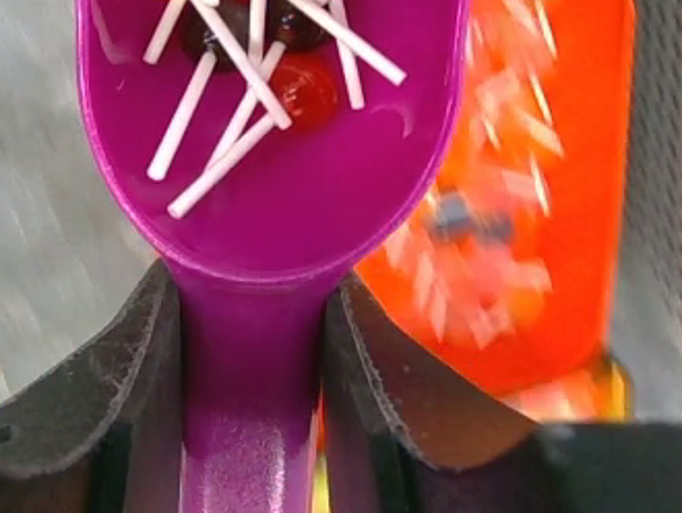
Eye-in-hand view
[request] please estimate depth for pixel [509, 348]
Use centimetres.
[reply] 39.5 cm
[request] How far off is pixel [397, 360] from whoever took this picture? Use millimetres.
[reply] 101 mm
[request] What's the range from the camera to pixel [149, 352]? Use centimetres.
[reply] 10.0 cm
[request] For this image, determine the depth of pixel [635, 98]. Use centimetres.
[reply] 35.1 cm
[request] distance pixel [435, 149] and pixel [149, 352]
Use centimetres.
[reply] 5.1 cm
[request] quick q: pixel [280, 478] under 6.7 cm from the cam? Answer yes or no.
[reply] no
